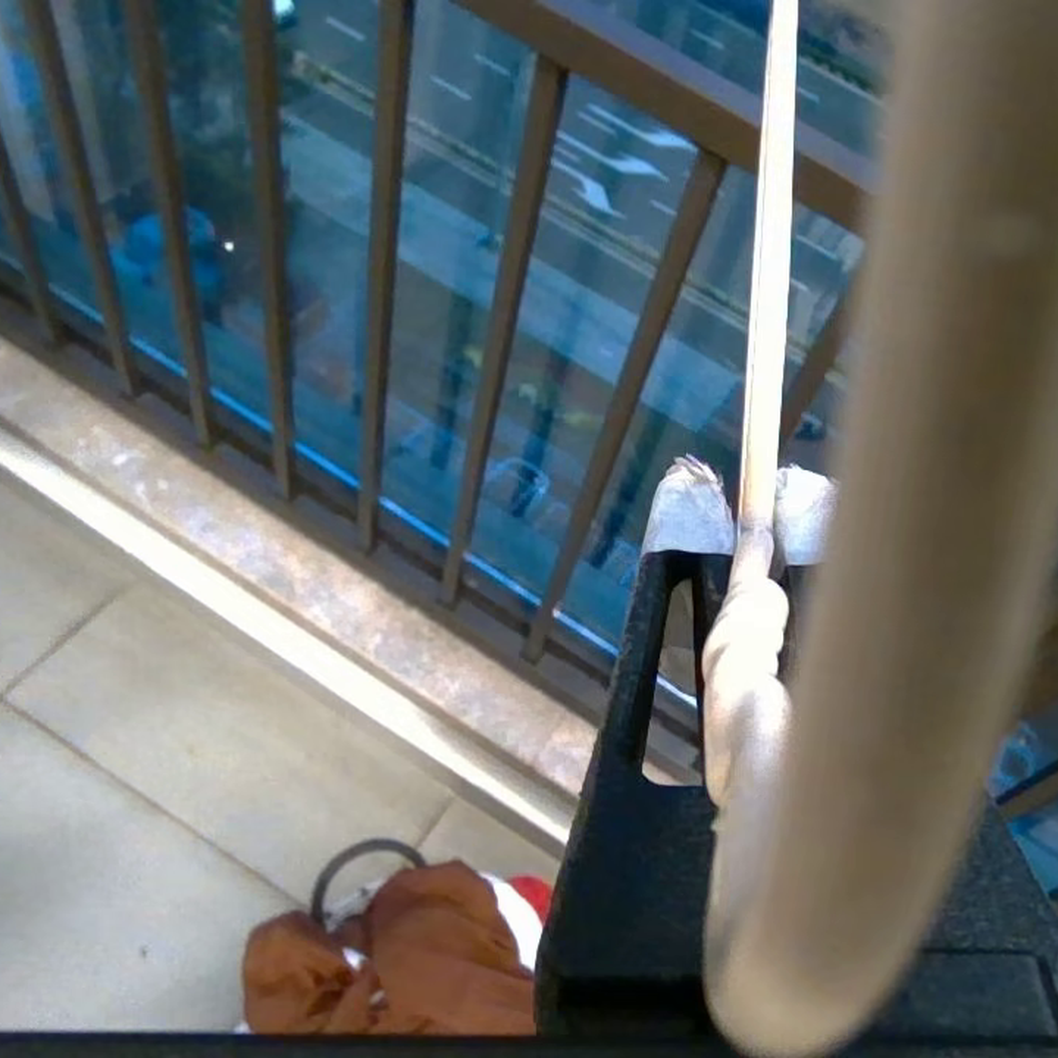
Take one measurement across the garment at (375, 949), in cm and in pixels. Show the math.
True size ≈ 26.6 cm
Endpoints: (247, 949), (519, 949)
Size in the image = 519 - 247 = 272 px
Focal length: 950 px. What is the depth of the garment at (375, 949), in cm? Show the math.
Distance from the camera = focal length * true size / size in the image = 950 * 26.6 / 272 = 92.9 cm
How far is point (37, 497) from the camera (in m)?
1.484
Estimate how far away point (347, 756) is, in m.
1.413
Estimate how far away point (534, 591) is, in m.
1.160
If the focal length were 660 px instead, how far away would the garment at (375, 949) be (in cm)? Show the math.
Distance from the camera = focal length * true size / size in the image = 660 * 26.6 / 272 = 64.5 cm
